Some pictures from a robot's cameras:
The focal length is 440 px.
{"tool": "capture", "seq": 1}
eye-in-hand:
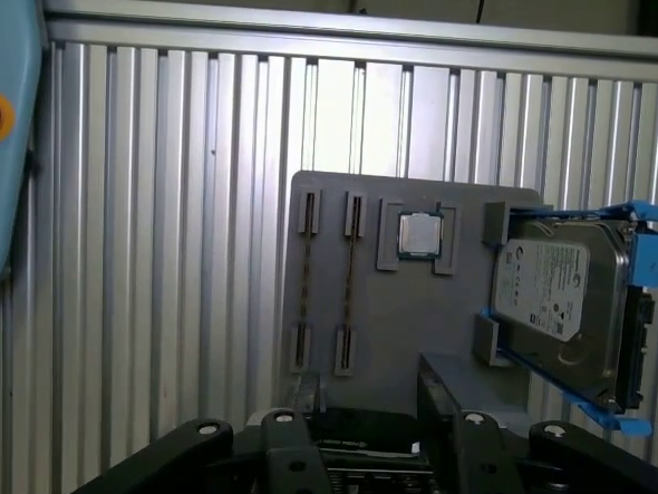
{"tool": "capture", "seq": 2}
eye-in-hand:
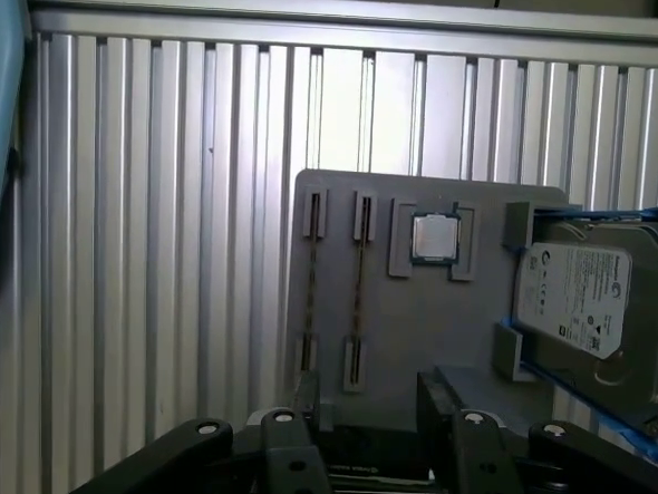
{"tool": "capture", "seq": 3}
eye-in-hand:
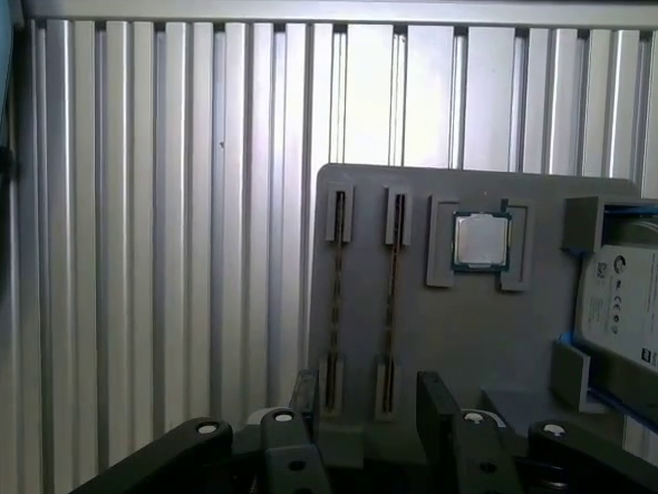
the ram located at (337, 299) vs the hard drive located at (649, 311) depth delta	7.4 cm
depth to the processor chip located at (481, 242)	27.1 cm
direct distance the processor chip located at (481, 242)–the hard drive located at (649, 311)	9.4 cm
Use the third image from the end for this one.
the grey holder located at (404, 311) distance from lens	36.3 cm
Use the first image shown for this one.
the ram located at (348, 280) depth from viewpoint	35.7 cm
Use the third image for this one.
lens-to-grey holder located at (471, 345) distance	28.7 cm
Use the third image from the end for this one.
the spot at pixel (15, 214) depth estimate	32.9 cm
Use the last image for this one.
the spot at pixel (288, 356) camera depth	30.0 cm
